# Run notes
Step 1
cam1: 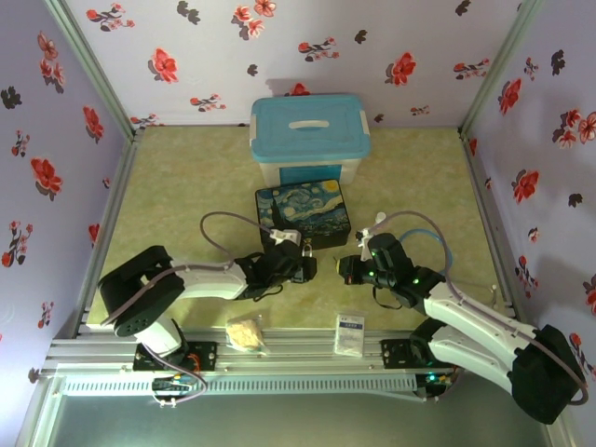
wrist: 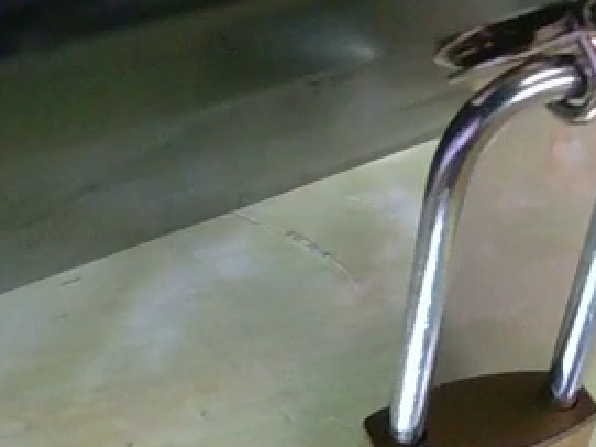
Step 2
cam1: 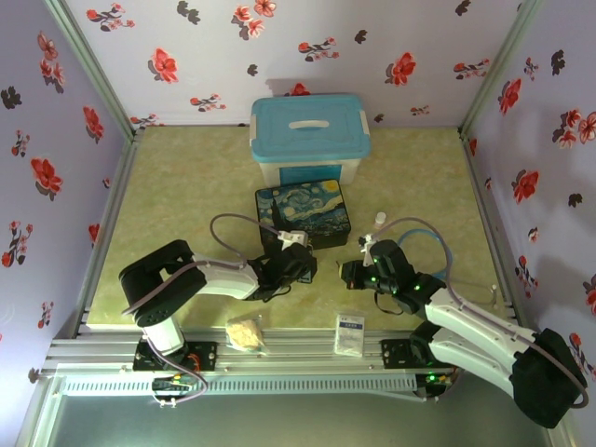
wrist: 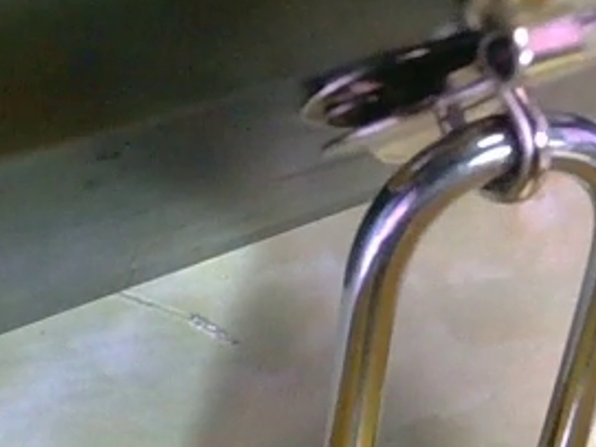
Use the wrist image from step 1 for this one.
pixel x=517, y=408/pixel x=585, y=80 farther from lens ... pixel x=517, y=408
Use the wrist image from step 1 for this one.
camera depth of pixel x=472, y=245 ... 5 inches
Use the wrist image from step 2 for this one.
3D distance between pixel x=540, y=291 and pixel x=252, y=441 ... 2 inches
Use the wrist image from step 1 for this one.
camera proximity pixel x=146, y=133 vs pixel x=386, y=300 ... pixel x=146, y=133
